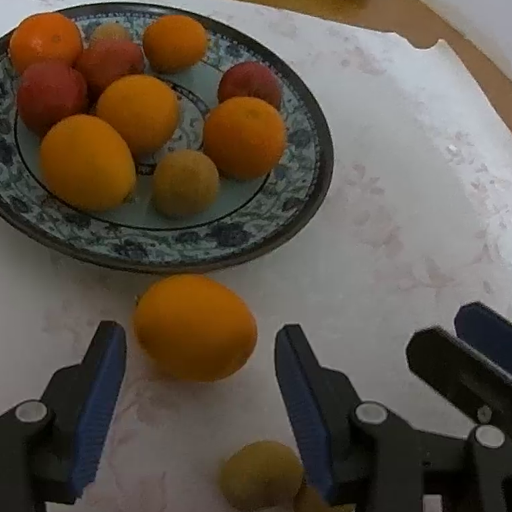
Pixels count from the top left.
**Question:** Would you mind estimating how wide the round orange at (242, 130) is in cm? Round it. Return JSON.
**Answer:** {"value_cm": 3}

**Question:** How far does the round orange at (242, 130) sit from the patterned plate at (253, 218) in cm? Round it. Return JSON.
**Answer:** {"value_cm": 4}

